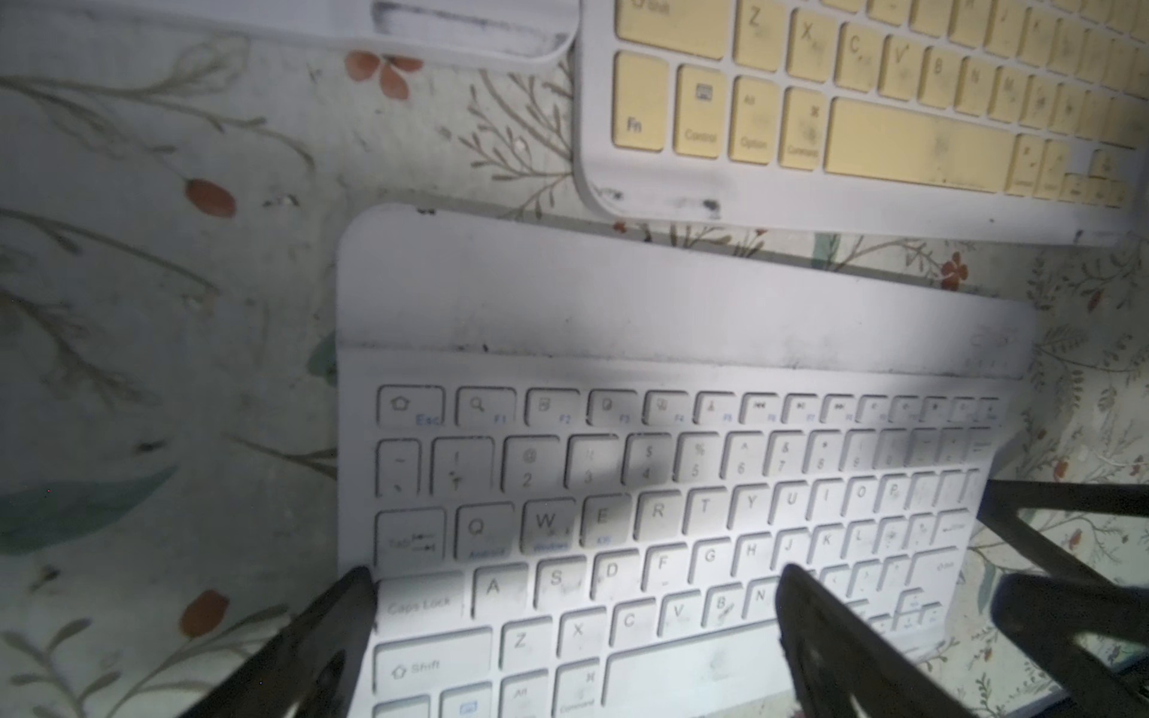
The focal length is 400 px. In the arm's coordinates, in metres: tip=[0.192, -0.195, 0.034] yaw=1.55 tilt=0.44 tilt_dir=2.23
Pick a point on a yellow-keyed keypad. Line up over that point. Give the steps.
Yellow-keyed keypad: at (756, 93)
Spot straight below the gripper: (556, 551)
Gap right in the image: about 0.056 m
Gap up in the image: about 0.110 m
Image right, in the arm's axes = (cos(yaw), sin(yaw)) = (cos(1.55), sin(1.55)) = (0.021, 1.000)
Image up, in the arm's axes = (-sin(yaw), cos(yaw)) = (-1.000, 0.021)
Move = gap right * image right + gap up * image up = 0.056 * (0.021, 1.000) + 0.110 * (-1.000, 0.021) = (-0.109, 0.058) m
Target = tip + move = (0.192, -0.195) + (-0.109, 0.058) = (0.083, -0.137) m
Length of the move = sqrt((-0.109)^2 + 0.058^2) = 0.123 m
Lined up already (within 0.02 m)? 0.123 >= 0.02, so no
